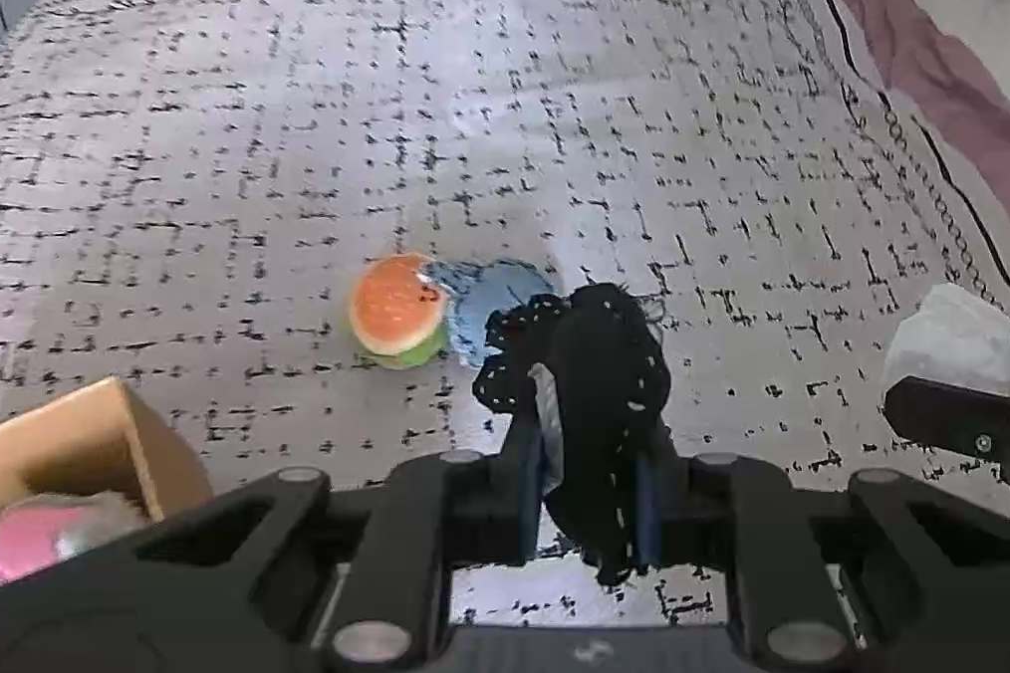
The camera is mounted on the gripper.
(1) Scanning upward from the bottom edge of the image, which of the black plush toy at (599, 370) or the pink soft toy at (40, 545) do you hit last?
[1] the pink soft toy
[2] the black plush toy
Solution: 2
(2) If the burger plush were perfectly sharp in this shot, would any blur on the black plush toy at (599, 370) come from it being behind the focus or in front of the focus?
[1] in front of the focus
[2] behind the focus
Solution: 1
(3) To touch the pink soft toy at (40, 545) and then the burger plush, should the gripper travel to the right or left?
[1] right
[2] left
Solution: 1
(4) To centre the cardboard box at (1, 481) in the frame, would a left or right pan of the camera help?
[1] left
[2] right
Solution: 1
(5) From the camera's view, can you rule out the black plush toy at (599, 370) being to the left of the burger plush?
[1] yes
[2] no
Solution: 1
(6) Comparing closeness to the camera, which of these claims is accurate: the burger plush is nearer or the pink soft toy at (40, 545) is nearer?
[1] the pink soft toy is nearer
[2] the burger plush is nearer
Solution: 1
